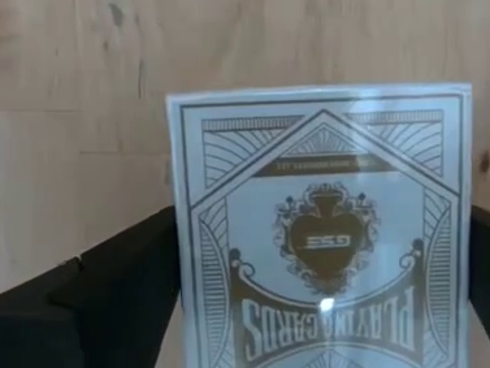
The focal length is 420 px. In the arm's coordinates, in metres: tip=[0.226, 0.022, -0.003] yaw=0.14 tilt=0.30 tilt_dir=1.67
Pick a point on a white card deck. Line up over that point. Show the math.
White card deck: pixel (322, 251)
Spot straight below the gripper: (317, 220)
Gap right in the picture: about 0.000 m
Gap up in the picture: about -0.003 m
Picture right, in the arm's axes = (cos(yaw), sin(yaw)) = (cos(0.14), sin(0.14)) = (0.990, 0.140)
Picture up, in the arm's axes = (-sin(yaw), cos(yaw)) = (-0.140, 0.990)
Move = gap right * picture right + gap up * picture up = 0.000 * (0.990, 0.140) + (-0.003) * (-0.140, 0.990) = (0.000, -0.003) m
New position = tip + move = (0.226, 0.022) + (0.000, -0.003) = (0.226, 0.019) m
Distance to move = sqrt(0.000^2 + (-0.003)^2) = 0.003 m
Lined up before the move (within 0.02 m)? 0.003 < 0.02, so yes
